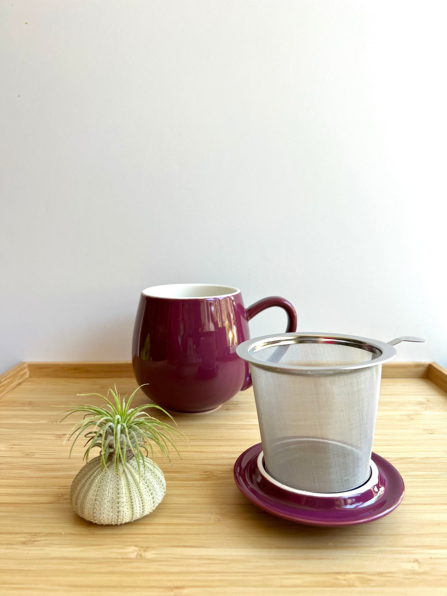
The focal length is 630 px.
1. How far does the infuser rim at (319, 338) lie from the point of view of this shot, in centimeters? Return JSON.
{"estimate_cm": 38.6}
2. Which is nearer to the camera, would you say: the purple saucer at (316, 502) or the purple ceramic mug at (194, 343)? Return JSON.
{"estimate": "purple saucer"}
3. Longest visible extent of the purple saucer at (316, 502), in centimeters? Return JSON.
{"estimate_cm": 8.5}
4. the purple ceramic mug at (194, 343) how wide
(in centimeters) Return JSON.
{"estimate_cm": 11.5}
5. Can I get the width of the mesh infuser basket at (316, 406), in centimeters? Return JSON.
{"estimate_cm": 8.6}
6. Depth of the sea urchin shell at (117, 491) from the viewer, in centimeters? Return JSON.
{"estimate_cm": 32.6}
